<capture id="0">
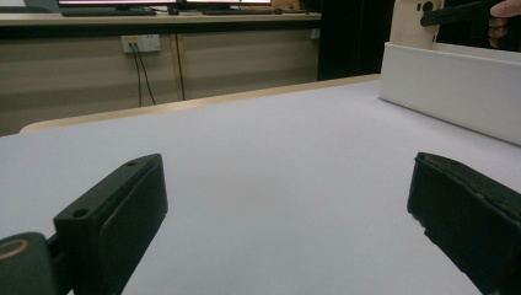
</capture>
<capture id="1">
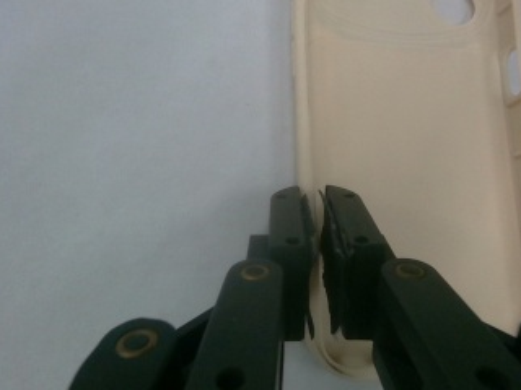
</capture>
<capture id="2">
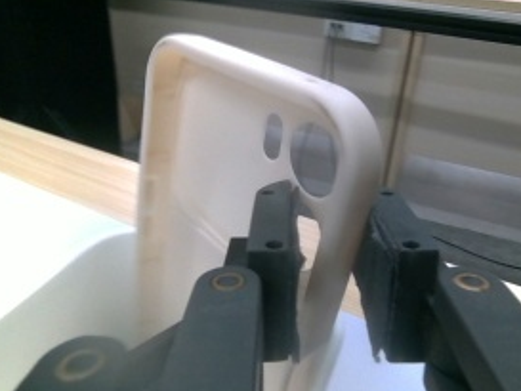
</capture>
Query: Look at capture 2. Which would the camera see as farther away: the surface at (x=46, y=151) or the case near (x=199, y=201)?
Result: The surface at (x=46, y=151) is the farther one.
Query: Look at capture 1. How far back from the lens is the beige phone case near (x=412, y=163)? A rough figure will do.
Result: 12 centimetres or so.
